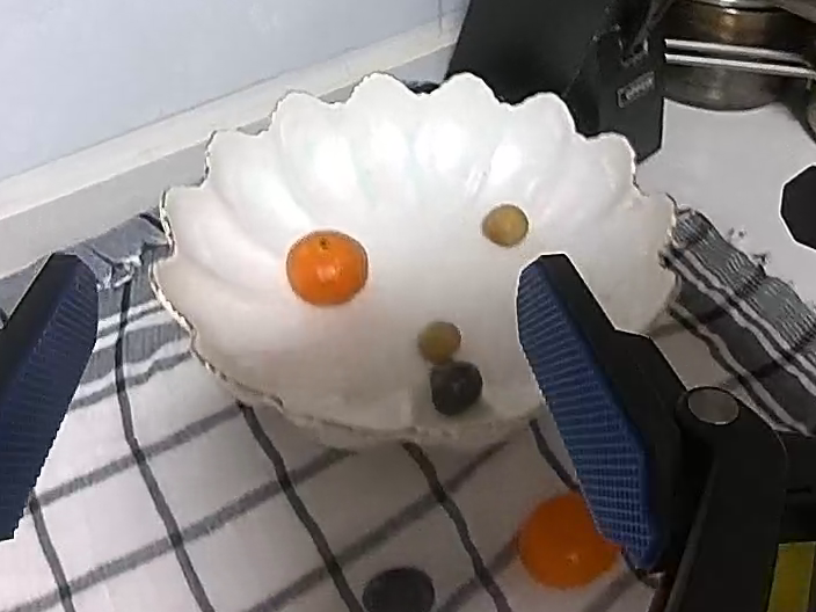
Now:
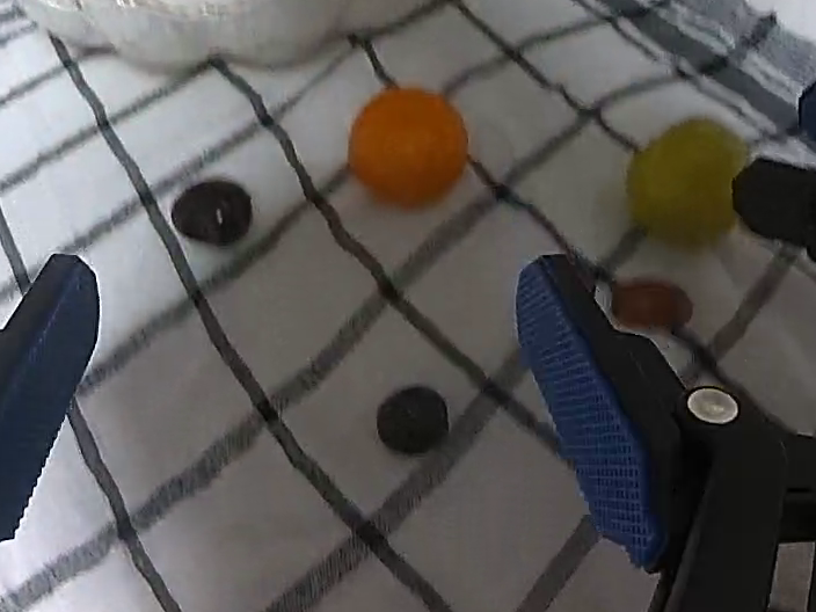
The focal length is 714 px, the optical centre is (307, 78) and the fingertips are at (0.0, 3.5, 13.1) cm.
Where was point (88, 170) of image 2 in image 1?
[273, 531]
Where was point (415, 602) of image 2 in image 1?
out of view
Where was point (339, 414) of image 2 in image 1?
out of view
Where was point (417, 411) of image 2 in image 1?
out of view
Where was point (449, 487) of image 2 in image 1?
out of view
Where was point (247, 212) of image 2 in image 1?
[430, 597]
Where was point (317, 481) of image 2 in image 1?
out of view
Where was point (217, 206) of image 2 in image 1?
[404, 592]
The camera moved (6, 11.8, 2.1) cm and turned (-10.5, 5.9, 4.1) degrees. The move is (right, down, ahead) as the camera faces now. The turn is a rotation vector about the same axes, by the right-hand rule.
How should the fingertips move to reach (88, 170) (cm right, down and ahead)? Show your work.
In image 1: (273, 531)
Lens distortion: too large to triangulate
Depth by eye: about 29.4 cm
Right of the camera: about -9.4 cm
Down from the camera: about 4.0 cm
Offset = (right, down, depth) - fingertips = (-9.4, 4.0, 29.4) - (0.0, 3.5, 13.1) = (-9.4, 0.5, 16.3) cm
Is that point where the fingertips would close? no
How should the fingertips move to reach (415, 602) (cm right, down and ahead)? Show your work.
In image 1: out of view, so can't triangulate
Depth by eye: about 15.6 cm
Right of the camera: about 3.0 cm
Down from the camera: about 14.4 cm
Offset = (right, down, depth) - fingertips = (3.0, 14.4, 15.6) - (0.0, 3.5, 13.1) = (3.0, 10.9, 2.5) cm
Is that point where the fingertips would close? no
